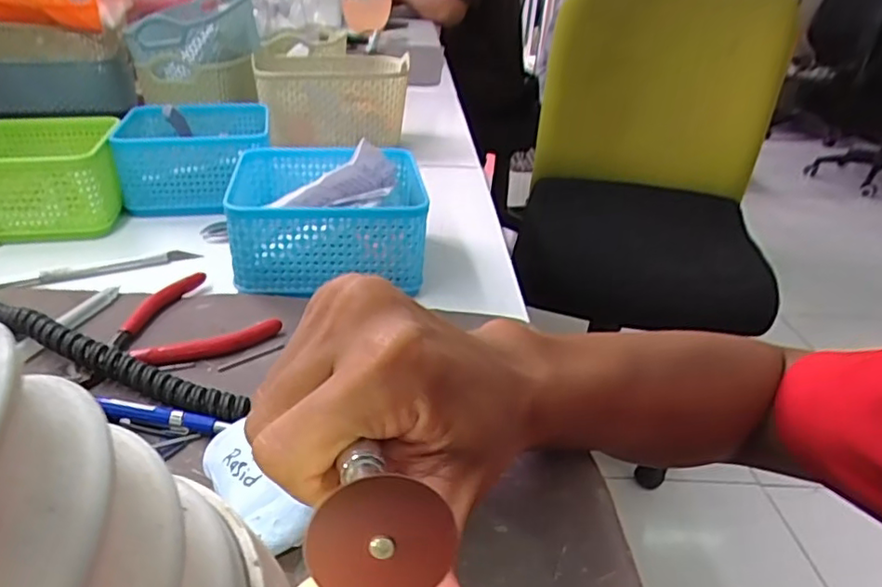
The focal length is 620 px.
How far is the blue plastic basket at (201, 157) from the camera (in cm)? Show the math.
Edges: (109, 143), (269, 143)
Real size ≈ 14.6 cm
Apparent size = 269 − 109 = 160 px
Distance = focal length × real size ÷ apparent size = 620 × 14.6 ÷ 160 = 56.6 cm
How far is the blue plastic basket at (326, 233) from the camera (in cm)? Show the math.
Edges: (223, 211), (429, 211)
Real size ≈ 14.6 cm
Apparent size = 429 − 223 = 206 px
Distance = focal length × real size ÷ apparent size = 620 × 14.6 ÷ 206 = 43.9 cm
